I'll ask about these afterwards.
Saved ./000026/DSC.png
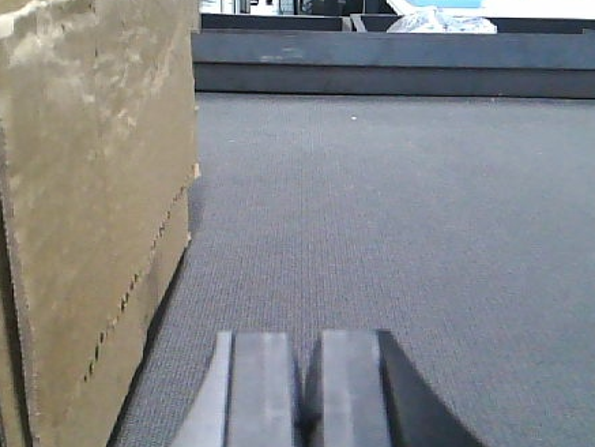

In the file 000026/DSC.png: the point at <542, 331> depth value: 15.9 in
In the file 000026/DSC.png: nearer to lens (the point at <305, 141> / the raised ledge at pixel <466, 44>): the point at <305, 141>
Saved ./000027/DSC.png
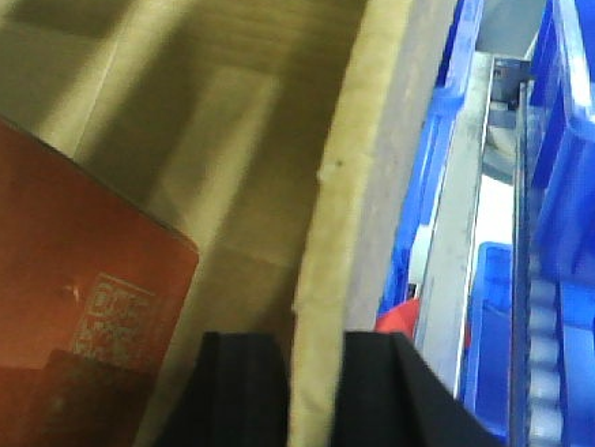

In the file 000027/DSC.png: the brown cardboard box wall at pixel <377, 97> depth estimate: 3.8 in
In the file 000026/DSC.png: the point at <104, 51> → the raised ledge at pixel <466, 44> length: 27.9 in
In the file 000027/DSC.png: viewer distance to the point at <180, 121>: 11.6 in
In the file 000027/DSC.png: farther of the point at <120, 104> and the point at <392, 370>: the point at <120, 104>
